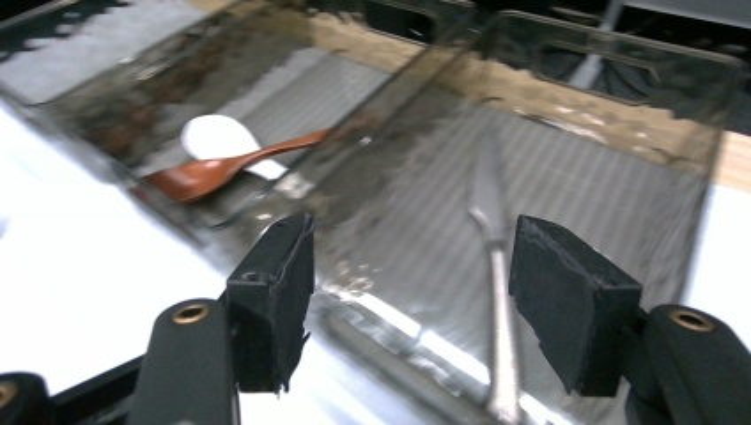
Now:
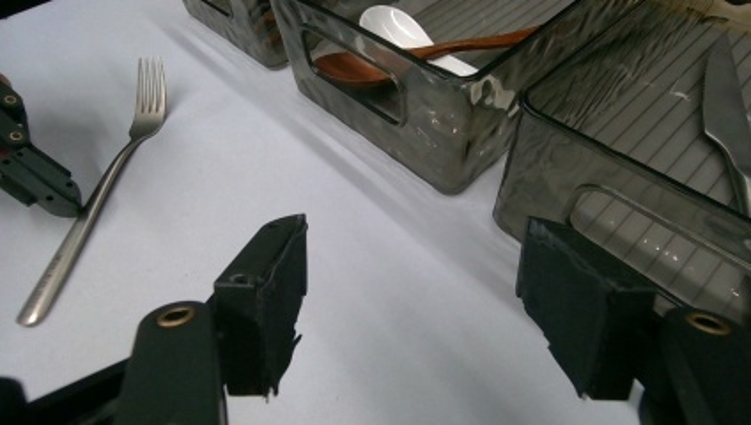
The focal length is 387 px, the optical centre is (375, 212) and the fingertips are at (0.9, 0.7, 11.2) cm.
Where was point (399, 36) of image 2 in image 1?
[223, 144]
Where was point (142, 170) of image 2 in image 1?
out of view
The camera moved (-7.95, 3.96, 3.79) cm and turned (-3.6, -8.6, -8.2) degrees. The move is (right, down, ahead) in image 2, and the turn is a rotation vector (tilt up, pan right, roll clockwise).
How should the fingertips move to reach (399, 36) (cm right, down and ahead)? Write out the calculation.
Same point in image 1: (223, 144)
Lens distortion: small
Without the rotation = (223, 144) rotated by (3.6, 8.6, 8.2) degrees = (297, 106)
Shift in x = 297 − 399 = -102 px
Pixels from centre = 297 − 375 = -78 px
Depth = (focal length × move right − pixels from centre × move ahead) / shift = (387 × (-7.95) − (-78) × 3.79) / (-102) = (-3076.65 − (-295.62)) / (-102) = -2781.03 / (-102) = 27.3 cm
Right of the camera = (x − centre x) × depth / focal length = (399 − 375) × 27.3 / 387 = 1.7 cm
Down from the camera = (y − centre y) × depth / focal length = (36 − 212) × 27.3 / 387 = -12.4 cm
From the fingertips = (right, down, depth) − fingertips = (1.7, -12.4, 27.3) − (0.9, 0.7, 11.2) = (0.8, -13.1, 16.1) cm
Would the fingertips close on that exact spot? no
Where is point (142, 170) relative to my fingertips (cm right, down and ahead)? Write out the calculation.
Same point in image 1: out of view, so can't triangulate
Depth by eye ≈ 25.1 cm
Right of the camera ≈ -15.3 cm
Down from the camera ≈ -2.7 cm
From the fingertips = (right, down, depth) − fingertips = (-15.3, -2.7, 25.1) − (0.9, 0.7, 11.2) = (-16.2, -3.4, 13.9) cm
Would the fingertips close on that exact spot? no
